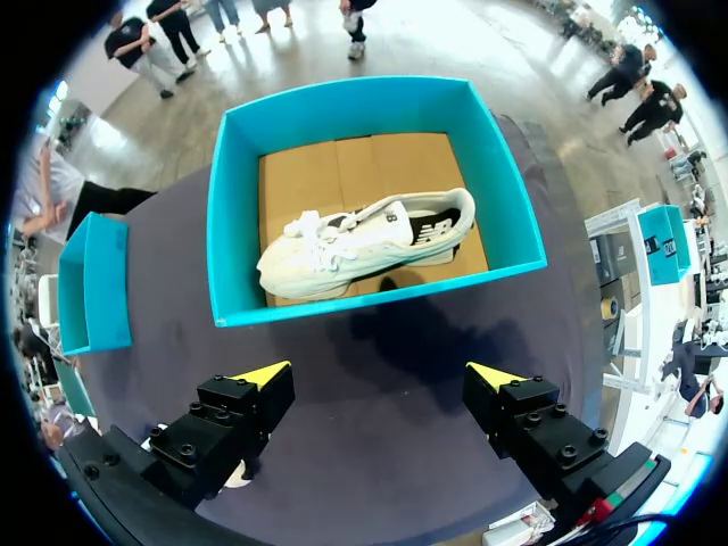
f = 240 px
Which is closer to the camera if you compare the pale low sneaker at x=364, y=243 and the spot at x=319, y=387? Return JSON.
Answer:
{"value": "pale low sneaker at x=364, y=243"}
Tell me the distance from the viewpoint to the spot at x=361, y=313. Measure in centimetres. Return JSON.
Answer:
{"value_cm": 34.9}
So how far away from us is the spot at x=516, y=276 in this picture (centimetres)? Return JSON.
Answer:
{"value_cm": 36.8}
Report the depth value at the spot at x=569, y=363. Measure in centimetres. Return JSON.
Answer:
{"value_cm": 35.9}
